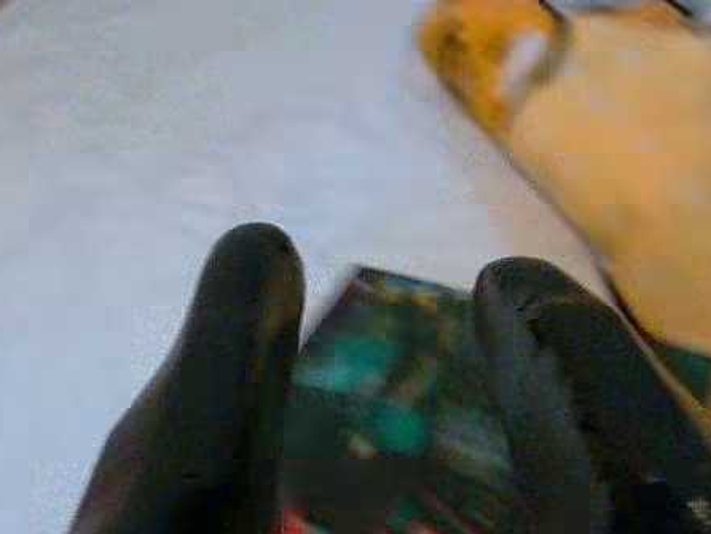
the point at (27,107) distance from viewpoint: 57 centimeters.
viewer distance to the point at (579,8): 35 centimeters.
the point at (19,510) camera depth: 25 centimeters.
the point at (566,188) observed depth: 24 centimeters.
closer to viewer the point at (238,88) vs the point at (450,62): The point at (450,62).
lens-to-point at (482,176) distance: 30 centimeters.
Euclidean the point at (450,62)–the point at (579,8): 9 centimeters.
